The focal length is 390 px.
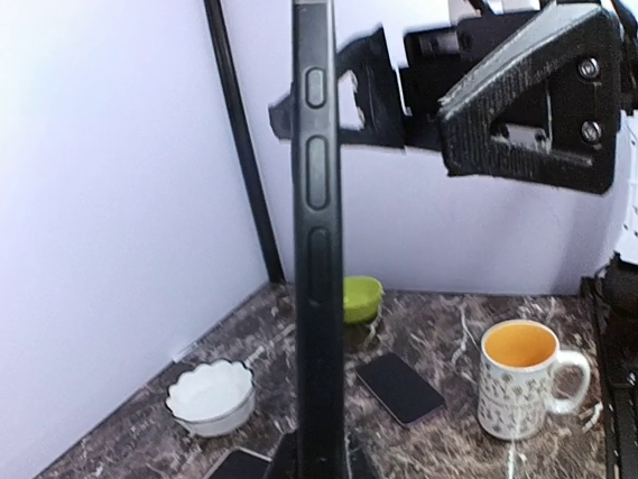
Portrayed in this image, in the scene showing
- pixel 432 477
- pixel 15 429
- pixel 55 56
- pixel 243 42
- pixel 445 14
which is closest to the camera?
pixel 432 477

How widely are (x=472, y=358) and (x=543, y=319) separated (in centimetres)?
15.9

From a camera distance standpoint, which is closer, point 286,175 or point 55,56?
point 55,56

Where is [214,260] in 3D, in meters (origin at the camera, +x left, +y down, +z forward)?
(0.228, 0.047, 0.823)

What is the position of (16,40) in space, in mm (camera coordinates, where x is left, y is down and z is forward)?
(475, -315, 417)

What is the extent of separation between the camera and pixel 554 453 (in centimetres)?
33.2

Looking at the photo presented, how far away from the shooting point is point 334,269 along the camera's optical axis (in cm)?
6.1

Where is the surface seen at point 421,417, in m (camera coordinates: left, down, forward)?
(-0.130, 0.225, 0.442)

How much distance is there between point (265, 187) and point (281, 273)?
227 millimetres

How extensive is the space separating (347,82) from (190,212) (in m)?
0.415

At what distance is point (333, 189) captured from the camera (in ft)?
0.200

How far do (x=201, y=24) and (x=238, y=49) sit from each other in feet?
0.364

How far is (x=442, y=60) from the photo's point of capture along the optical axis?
0.179 metres

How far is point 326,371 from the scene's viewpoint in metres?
0.061

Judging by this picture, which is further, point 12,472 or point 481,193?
point 481,193

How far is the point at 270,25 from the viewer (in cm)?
75.4

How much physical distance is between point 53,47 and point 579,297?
1.012 metres

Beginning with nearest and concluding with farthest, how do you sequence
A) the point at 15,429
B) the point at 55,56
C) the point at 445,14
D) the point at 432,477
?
the point at 432,477 < the point at 15,429 < the point at 55,56 < the point at 445,14

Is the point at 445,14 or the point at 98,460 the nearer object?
the point at 98,460

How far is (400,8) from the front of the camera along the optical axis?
0.617m

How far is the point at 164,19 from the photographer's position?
67.9cm

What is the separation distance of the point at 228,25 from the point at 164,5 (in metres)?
0.172

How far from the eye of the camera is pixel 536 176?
104mm
